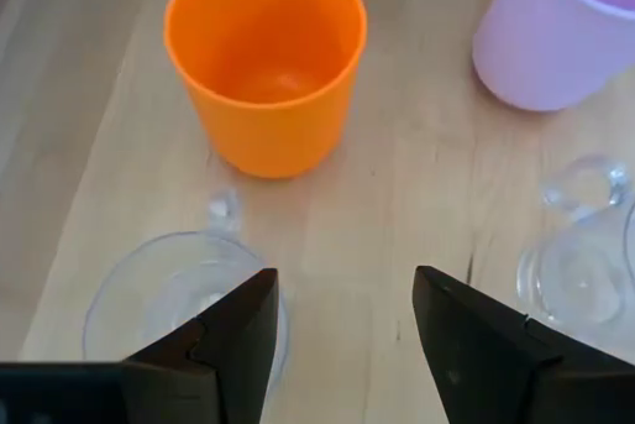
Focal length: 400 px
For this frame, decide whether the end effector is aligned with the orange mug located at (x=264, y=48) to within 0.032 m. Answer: No
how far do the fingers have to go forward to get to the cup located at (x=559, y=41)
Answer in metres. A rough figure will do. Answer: 0.13 m
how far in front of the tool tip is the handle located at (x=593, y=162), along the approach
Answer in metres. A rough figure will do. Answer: 0.16 m
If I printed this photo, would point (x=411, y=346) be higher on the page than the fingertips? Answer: No
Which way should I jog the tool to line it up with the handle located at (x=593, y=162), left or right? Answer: Right
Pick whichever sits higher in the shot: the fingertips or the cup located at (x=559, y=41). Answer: The cup located at (x=559, y=41)
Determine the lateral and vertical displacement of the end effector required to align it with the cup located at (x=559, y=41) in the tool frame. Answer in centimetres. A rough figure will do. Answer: Right 12 cm, then up 7 cm
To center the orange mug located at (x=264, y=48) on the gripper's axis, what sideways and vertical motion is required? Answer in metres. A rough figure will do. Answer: Left 0.03 m, then up 0.07 m
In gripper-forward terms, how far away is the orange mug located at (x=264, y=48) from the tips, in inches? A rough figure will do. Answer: 6 in
